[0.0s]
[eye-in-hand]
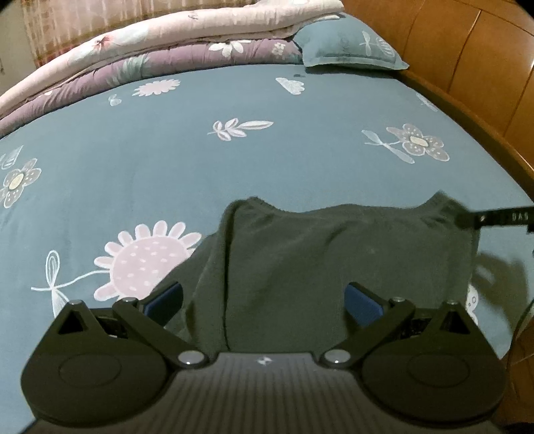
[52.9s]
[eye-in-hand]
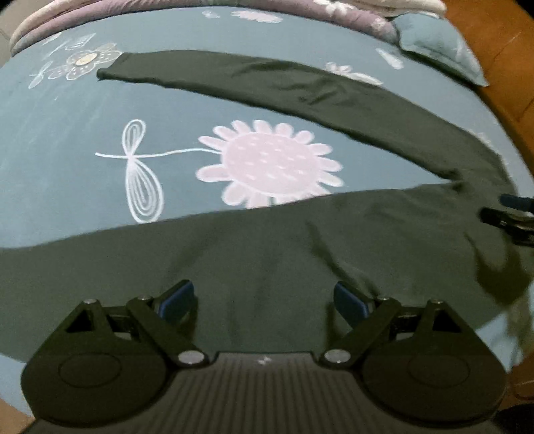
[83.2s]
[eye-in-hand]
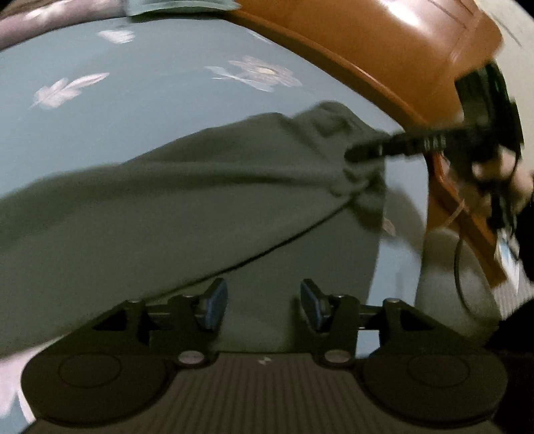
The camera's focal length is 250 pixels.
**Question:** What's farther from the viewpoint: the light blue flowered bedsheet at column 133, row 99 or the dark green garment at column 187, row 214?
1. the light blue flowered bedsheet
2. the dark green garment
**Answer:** 1.

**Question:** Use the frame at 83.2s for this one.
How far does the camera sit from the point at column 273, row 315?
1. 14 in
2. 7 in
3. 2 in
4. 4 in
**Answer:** 2.

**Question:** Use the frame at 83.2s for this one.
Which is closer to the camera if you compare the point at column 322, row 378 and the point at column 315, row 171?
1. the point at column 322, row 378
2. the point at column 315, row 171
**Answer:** 1.

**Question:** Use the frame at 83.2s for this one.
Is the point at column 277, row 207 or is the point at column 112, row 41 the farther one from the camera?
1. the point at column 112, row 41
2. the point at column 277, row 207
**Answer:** 1.

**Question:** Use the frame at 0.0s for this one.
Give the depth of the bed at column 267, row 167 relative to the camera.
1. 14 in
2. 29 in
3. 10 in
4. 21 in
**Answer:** 1.

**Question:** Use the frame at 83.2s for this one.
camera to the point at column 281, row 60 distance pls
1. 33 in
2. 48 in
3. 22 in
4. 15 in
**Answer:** 3.

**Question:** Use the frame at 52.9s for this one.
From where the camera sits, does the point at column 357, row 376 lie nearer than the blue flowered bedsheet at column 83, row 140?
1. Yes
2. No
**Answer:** 1.

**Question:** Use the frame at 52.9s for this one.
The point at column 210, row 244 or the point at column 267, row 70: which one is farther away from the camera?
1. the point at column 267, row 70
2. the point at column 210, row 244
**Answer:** 1.

